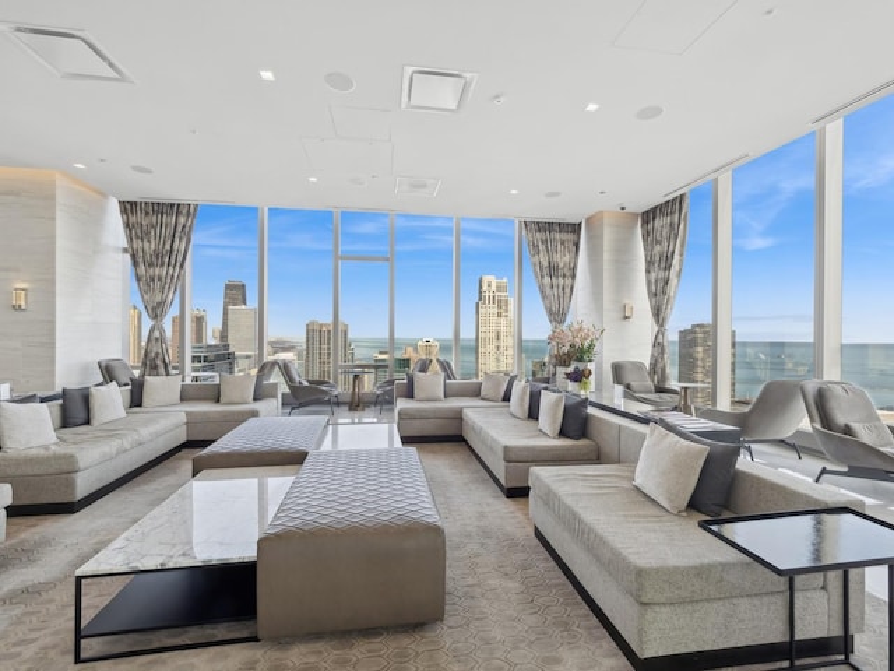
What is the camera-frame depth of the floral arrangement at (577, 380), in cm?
457.8
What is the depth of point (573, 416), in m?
3.820
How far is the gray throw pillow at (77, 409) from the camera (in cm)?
412.5
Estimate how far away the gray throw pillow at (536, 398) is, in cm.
465.6
